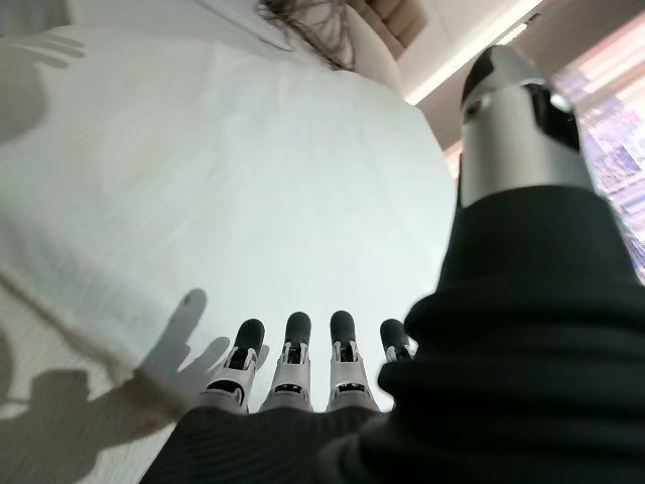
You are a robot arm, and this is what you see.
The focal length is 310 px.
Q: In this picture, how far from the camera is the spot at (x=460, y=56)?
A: Approx. 261 cm
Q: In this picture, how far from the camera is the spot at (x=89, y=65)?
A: Approx. 32 cm
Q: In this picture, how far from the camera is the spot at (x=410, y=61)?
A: Approx. 243 cm
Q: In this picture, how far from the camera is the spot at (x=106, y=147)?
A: Approx. 28 cm
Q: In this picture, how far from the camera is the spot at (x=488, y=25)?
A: Approx. 234 cm
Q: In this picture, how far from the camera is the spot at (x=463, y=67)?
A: Approx. 270 cm
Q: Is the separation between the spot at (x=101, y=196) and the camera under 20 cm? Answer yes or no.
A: No
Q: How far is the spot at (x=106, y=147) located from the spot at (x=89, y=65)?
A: Approx. 11 cm
